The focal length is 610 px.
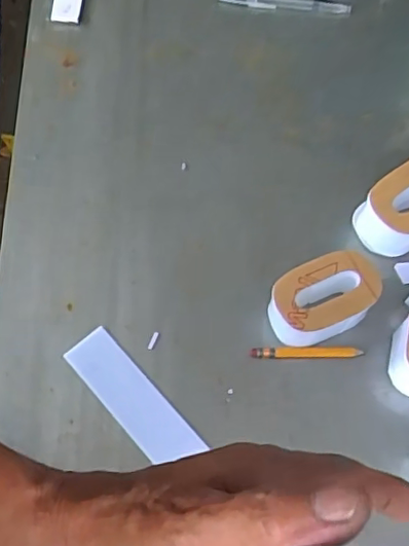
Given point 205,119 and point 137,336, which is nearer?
point 137,336

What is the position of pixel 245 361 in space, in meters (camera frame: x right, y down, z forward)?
(0.033, 0.071, 0.492)

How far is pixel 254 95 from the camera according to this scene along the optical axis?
590mm

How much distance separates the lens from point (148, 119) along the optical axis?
22.96 inches

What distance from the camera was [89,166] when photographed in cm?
57.0

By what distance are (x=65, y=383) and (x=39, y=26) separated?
370 millimetres

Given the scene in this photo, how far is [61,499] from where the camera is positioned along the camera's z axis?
237 millimetres

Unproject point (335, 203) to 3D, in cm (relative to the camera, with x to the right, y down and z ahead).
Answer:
(11.8, -6.3, 55.4)

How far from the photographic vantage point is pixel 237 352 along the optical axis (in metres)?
0.493

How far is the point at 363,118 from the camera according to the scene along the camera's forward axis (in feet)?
1.938

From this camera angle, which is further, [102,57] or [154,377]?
[102,57]

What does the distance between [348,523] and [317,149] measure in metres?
0.437

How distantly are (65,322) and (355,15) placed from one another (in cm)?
43.5

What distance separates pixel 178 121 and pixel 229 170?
0.070 metres

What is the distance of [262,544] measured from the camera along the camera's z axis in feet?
0.644

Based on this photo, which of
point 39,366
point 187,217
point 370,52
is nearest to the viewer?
point 39,366

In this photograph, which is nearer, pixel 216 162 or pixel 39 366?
pixel 39 366

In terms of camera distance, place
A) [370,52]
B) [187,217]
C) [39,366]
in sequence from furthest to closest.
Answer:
[370,52]
[187,217]
[39,366]

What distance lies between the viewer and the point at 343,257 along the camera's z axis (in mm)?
480

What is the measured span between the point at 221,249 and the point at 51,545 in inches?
12.97

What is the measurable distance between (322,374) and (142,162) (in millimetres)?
251

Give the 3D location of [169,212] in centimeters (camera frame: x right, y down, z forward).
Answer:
(-3.2, -5.4, 54.9)

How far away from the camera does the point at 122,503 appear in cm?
22.7
